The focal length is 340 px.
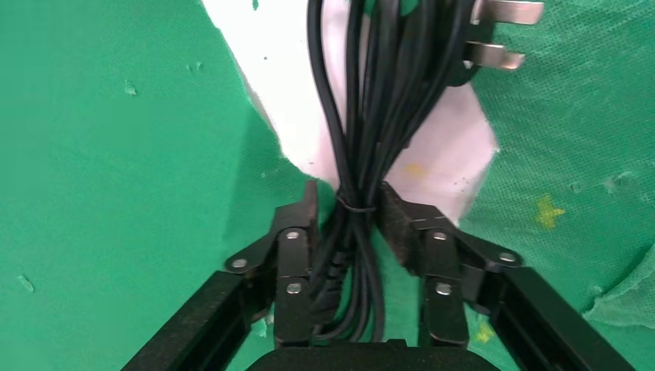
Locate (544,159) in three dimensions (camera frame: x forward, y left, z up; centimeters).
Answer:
(14.0, -9.1, 1.3)

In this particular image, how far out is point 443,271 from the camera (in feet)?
0.331

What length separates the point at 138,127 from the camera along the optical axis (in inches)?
7.13

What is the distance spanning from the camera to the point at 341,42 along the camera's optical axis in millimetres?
143

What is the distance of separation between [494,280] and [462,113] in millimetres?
72

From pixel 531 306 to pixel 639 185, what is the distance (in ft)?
0.305

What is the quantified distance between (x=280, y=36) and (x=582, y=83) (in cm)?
12.5

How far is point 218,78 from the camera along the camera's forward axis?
0.162m

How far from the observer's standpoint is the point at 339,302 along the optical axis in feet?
0.579

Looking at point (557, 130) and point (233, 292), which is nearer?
point (233, 292)

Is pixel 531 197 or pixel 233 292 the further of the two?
pixel 531 197

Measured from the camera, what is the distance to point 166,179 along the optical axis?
18.7cm

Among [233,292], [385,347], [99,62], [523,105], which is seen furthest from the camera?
[99,62]

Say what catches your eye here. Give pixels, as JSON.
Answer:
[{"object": "power cord", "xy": [371, 115]}]

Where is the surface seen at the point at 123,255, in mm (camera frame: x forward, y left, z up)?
(213, 130, -42)

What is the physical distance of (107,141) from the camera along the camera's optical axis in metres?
0.188

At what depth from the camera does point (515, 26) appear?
0.421 feet

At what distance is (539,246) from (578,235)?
1.6cm
